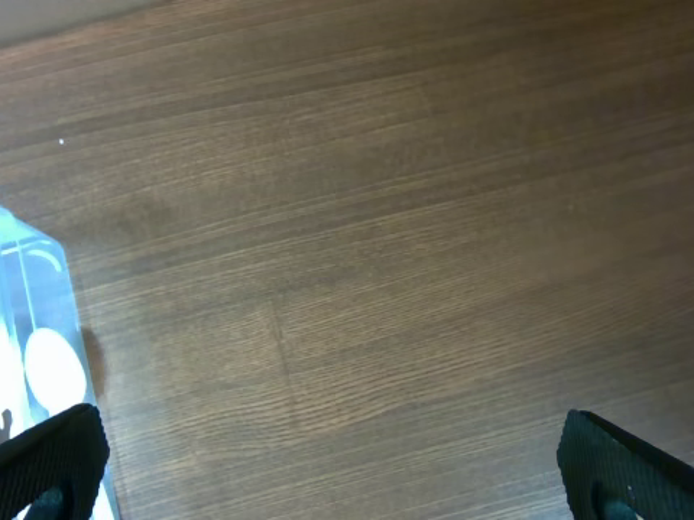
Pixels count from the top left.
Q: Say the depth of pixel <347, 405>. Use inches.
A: 13 in from the camera.
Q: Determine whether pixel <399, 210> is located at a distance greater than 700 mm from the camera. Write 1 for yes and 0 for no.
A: 0
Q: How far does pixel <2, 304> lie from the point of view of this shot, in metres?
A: Around 0.25 m.
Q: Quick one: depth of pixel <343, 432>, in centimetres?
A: Maybe 33 cm.
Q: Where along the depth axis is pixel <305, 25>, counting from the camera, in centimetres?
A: The depth is 41 cm.
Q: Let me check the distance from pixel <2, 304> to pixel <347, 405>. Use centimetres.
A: I'd say 22 cm.
